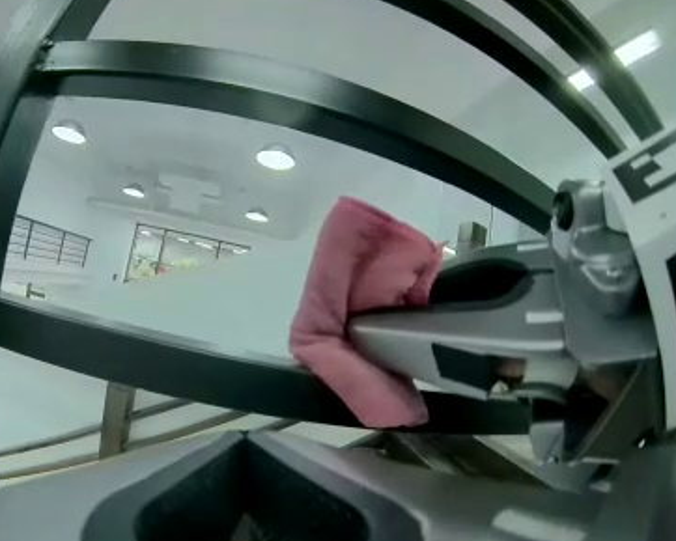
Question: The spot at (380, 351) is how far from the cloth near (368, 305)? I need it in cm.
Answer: Roughly 2.4 cm in a straight line.

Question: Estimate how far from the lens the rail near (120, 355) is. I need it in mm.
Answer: Its depth is about 113 mm.

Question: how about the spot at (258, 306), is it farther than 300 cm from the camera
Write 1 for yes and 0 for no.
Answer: 0

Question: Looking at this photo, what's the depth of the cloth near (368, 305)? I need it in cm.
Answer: About 14.6 cm.

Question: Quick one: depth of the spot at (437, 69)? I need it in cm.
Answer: Approximately 221.3 cm.

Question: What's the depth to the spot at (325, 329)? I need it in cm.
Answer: Close to 14.9 cm.

